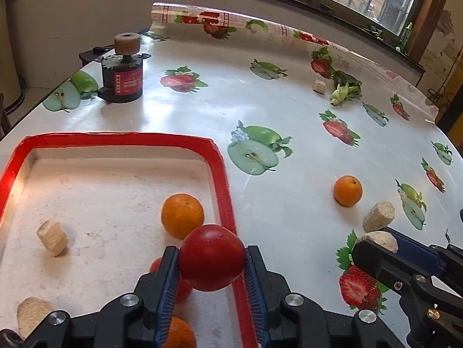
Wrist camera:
Given the red label, is the tomato at pixel (211, 254) left or right of it in the image?
Answer: Right.
Given a maximum jaw aperture of 6.4 cm, is the tomato at pixel (211, 254) narrow enough to be grasped between the jaws?
Answer: Yes.
The tomato at pixel (211, 254) stays put; to reach it, must the red label move farther from the camera or closer to it?
Answer: Closer.
